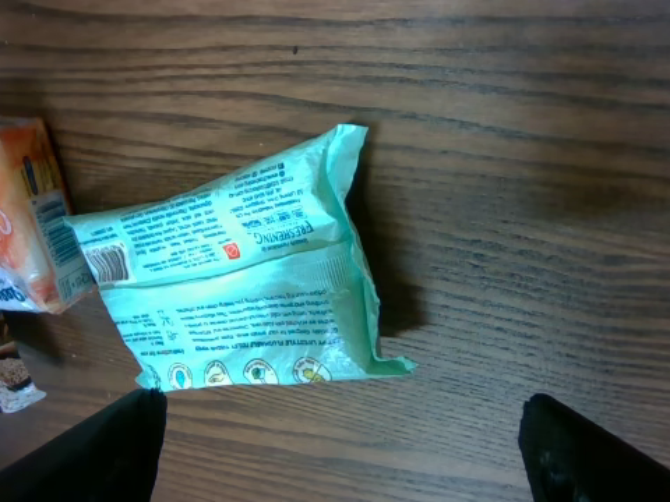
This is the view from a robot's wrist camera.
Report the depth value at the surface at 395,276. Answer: about 14.8 cm
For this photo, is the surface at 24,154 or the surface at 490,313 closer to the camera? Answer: the surface at 490,313
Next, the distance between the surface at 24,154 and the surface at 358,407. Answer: about 15.7 cm
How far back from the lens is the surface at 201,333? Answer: about 15.8 cm
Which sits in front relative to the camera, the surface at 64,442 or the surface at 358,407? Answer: the surface at 64,442
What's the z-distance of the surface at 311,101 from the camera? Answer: about 13.4 cm
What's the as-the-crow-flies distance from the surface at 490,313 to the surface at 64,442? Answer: about 11.5 cm
